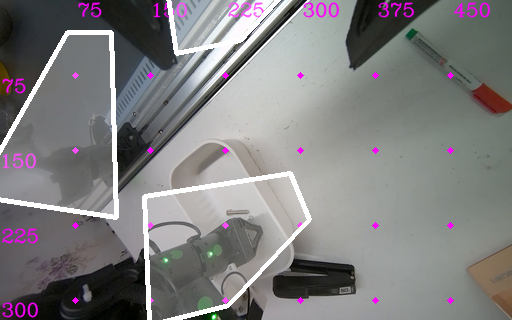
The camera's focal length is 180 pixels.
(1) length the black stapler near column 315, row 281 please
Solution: 14.7 cm
